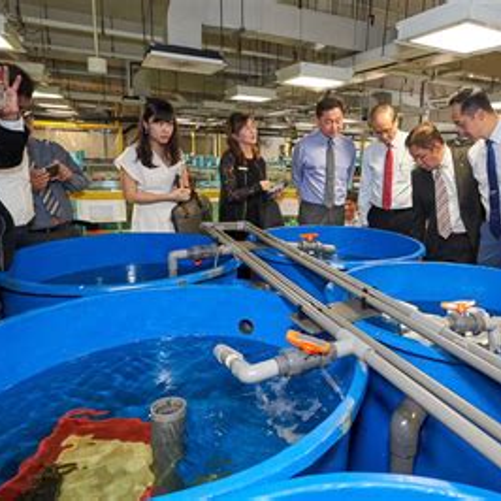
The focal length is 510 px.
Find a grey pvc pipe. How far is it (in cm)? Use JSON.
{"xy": [168, 441], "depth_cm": 124.9}
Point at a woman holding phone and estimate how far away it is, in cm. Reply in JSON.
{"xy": [155, 170], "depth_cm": 288.3}
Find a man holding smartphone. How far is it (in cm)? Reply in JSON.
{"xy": [53, 191], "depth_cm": 319.7}
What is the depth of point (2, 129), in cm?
215.5
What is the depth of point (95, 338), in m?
1.852
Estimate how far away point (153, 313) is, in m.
1.930
